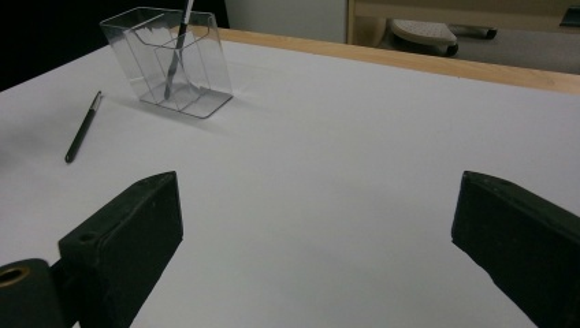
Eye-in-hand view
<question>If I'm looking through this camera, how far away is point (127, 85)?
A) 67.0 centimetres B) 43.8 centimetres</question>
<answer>B)</answer>
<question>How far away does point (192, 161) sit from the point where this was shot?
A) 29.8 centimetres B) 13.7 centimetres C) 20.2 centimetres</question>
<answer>A)</answer>
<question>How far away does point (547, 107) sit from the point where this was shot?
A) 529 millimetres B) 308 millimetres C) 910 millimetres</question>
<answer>B)</answer>
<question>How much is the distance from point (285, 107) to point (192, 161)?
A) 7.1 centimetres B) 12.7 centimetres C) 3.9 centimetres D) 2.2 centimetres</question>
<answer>B)</answer>
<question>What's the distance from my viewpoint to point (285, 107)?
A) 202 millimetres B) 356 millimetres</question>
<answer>B)</answer>
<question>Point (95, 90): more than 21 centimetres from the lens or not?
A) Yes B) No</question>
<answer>A)</answer>
